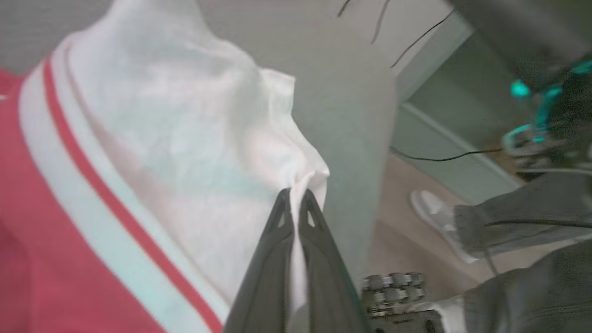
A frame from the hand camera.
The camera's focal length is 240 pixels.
Pixel (88,24) lies at roughly one hundred fifty-two millimetres from the camera.
Pixel (293,45) has a depth from the camera of two hundred ninety-two millimetres.
The z-distance from the camera to pixel (337,64) is three hundred twenty-six millimetres.
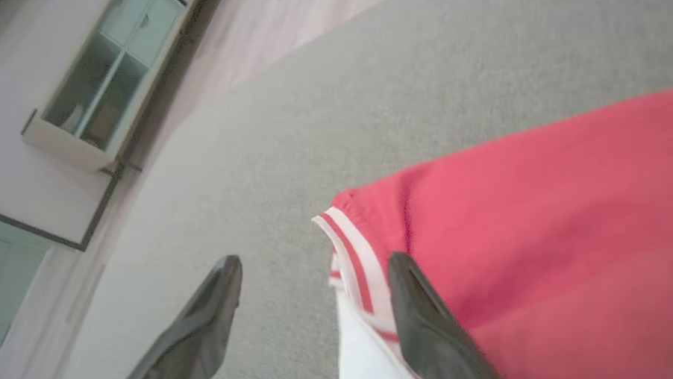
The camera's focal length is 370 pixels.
Pixel (186,59) lies at roughly two thousand three hundred thirteen millimetres from the camera.
Pixel (75,116) has a depth from the camera of one thousand eight hundred twenty-six millimetres.
The z-distance from the camera to pixel (263,280) is two hundred thirty-four millimetres.
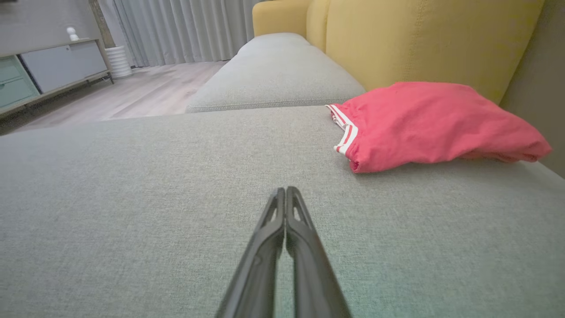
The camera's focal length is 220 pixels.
Pixel (509,278) lies at roughly one hundred forty-six millimetres from the camera.
The garment near (432,123) has a depth from the camera of two hundred forty-seven millimetres.
The z-distance from the camera to the yellow backrest near (419,39) is four hundred eighty-three millimetres.
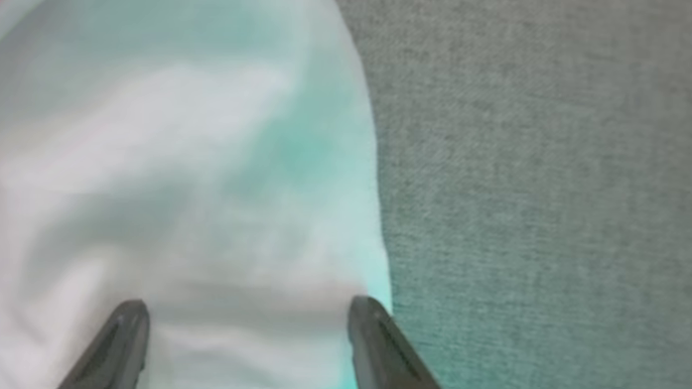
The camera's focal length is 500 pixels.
Pixel (575,320) lies at roughly one hundred eleven millimetres from the camera.
Pixel (259,10) has a depth from the camera of ninety-three millimetres.
The z-distance from the camera to the white sleeve near (117,205) is eighty-seven millimetres.
